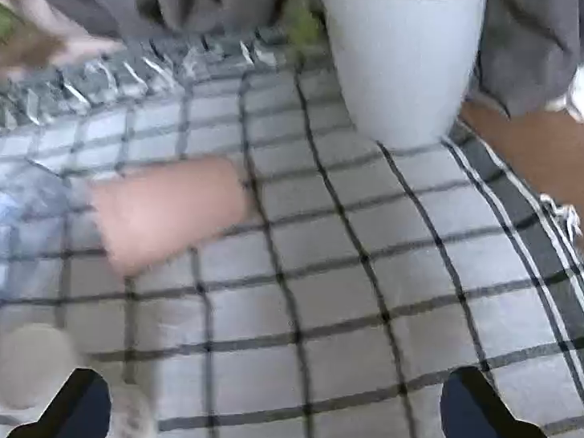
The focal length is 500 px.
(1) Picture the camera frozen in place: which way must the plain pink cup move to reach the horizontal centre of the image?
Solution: right
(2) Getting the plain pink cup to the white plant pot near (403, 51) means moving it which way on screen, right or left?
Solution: right
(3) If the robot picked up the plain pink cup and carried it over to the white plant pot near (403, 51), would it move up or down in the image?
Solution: up
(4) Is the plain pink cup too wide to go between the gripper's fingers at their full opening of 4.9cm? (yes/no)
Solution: yes
